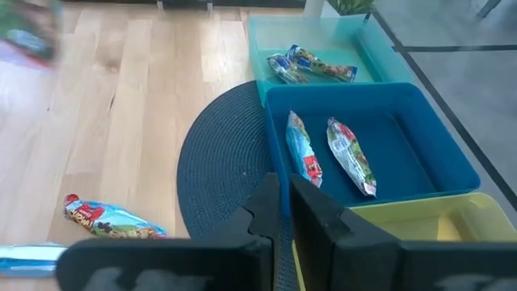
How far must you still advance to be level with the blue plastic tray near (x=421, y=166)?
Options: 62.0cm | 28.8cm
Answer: 28.8cm
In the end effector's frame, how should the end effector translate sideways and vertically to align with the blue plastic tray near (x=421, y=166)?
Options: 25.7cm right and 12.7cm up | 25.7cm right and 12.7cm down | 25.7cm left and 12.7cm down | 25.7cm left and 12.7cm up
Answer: 25.7cm right and 12.7cm down
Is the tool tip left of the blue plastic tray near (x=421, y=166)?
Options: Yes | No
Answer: Yes
